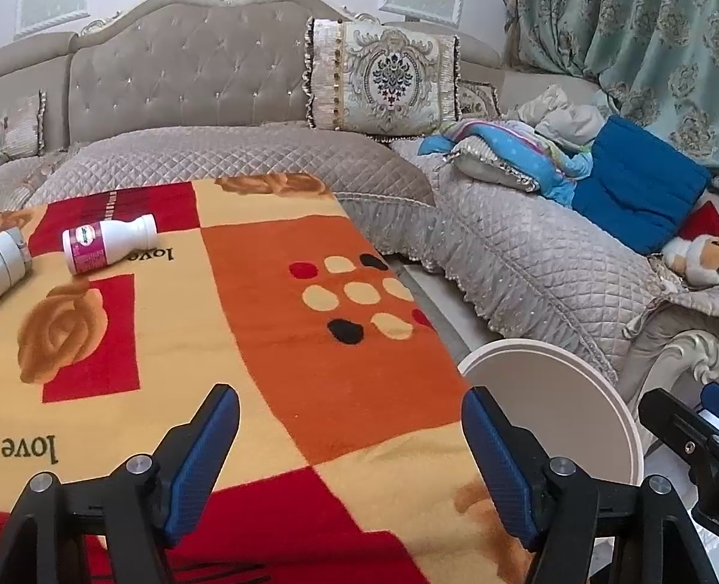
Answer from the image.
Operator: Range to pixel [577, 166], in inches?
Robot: 40.8
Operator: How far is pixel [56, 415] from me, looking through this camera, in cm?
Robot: 18.8
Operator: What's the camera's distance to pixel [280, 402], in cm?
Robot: 23.9
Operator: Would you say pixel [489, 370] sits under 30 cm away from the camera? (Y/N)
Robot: N
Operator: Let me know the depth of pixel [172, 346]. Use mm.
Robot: 263
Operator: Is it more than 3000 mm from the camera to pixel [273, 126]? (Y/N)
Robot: N
